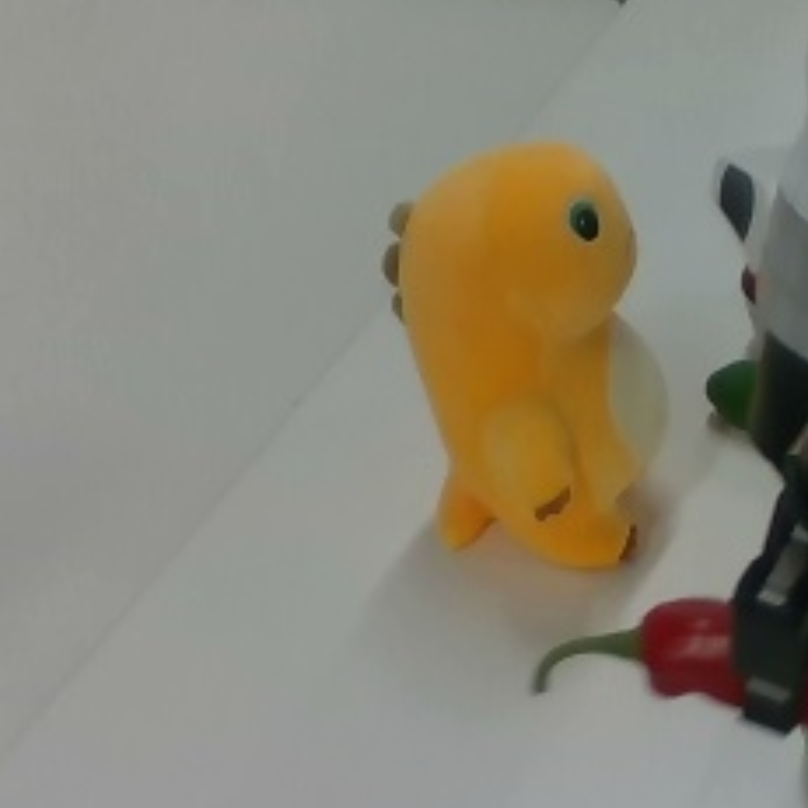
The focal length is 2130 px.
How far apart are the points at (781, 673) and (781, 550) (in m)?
0.048
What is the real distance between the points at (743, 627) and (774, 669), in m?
0.034
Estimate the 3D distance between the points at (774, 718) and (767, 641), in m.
0.066
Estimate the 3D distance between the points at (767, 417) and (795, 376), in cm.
2.5
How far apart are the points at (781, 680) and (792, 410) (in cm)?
10.5
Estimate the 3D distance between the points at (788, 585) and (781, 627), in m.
0.015
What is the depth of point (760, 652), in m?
0.760
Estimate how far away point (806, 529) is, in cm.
75.0
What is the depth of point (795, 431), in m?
0.729
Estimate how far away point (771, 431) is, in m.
0.739
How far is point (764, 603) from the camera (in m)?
0.737
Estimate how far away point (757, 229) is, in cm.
72.8
